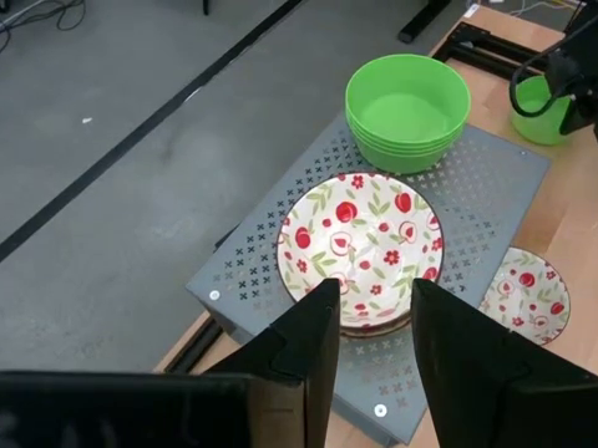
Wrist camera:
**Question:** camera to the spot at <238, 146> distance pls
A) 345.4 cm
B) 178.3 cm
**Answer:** B) 178.3 cm

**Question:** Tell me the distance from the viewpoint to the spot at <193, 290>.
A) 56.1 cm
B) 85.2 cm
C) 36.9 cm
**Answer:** C) 36.9 cm

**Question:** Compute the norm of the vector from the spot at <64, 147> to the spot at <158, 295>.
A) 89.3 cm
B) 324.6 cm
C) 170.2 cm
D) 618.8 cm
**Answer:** A) 89.3 cm

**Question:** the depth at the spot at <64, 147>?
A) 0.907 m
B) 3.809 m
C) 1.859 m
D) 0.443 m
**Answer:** C) 1.859 m

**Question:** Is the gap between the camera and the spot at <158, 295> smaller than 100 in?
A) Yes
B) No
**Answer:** A) Yes

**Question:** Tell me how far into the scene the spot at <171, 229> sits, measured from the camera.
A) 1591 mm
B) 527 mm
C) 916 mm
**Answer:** A) 1591 mm

